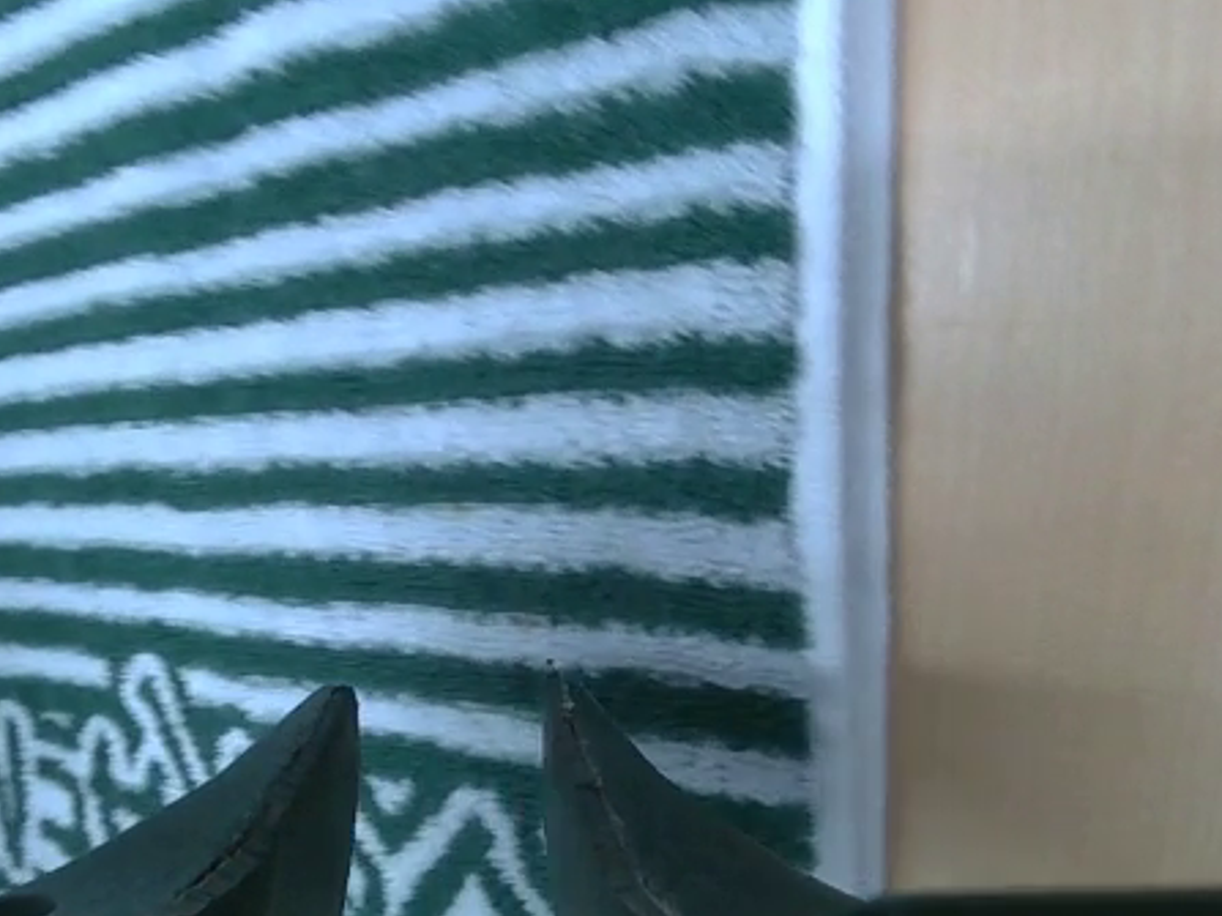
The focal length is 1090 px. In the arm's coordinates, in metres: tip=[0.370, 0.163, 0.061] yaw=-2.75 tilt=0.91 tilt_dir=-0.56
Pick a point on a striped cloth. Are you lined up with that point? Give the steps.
Striped cloth: pixel (236, 307)
Going straight down, the gripper lands at: (575, 666)
Gap right in the image ≈ -0.071 m
Gap up in the image ≈ 0.059 m
Image right, in the arm's axes = (cos(yaw), sin(yaw)) = (cos(-2.75), sin(-2.75)) = (-0.924, -0.382)
Image up, in the arm's axes = (-sin(yaw), cos(yaw)) = (0.382, -0.924)
Move = gap right * image right + gap up * image up = -0.071 * (-0.924, -0.382) + 0.059 * (0.382, -0.924) = (0.088, -0.027) m
Target = tip + move = (0.370, 0.163) + (0.088, -0.027) = (0.458, 0.136) m
Length of the move = sqrt(0.088^2 + (-0.027)^2) = 0.092 m
Lined up (within 0.02 m)? 0.092 >= 0.02, so no
